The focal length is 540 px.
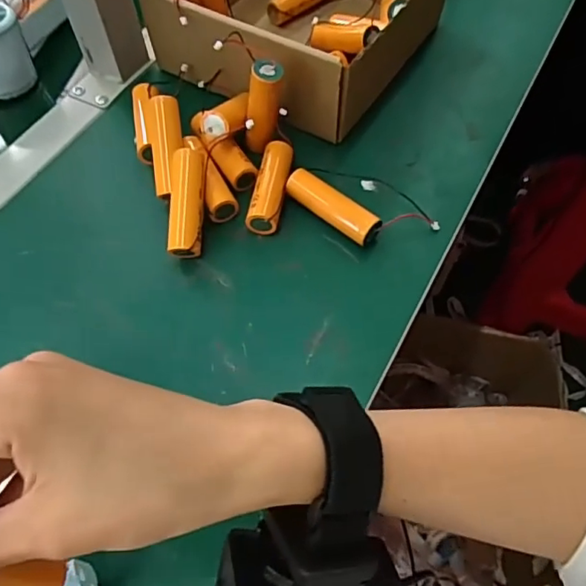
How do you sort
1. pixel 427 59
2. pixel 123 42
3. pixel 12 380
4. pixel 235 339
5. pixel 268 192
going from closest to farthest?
pixel 12 380 < pixel 235 339 < pixel 268 192 < pixel 123 42 < pixel 427 59

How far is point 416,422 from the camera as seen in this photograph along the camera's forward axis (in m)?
0.213

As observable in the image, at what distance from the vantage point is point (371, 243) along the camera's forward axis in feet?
1.240

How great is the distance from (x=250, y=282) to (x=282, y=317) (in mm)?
35

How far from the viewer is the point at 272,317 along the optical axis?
0.348 meters

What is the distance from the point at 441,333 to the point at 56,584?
798 mm

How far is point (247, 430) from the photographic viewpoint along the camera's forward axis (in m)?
0.184

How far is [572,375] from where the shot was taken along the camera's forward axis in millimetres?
1080

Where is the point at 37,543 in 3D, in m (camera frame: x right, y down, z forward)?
(-0.077, 0.075, 0.162)

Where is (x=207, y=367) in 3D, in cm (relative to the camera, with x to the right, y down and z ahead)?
(-5.3, 4.6, 33.0)

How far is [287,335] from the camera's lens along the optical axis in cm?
34.2

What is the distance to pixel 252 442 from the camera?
181 millimetres

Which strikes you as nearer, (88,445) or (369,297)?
(88,445)

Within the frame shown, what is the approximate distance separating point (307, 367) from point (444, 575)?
2.154 ft

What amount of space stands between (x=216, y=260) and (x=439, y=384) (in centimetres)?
60.2

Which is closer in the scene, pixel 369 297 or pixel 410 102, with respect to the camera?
pixel 369 297

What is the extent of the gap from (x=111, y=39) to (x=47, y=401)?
36.2 centimetres

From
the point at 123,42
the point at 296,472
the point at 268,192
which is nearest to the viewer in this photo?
the point at 296,472

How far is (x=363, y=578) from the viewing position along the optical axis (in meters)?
0.200

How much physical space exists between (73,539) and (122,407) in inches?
1.60

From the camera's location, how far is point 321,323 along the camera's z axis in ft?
1.135

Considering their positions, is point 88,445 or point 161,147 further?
point 161,147

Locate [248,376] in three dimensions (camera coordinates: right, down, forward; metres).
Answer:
(-0.027, 0.051, 0.328)
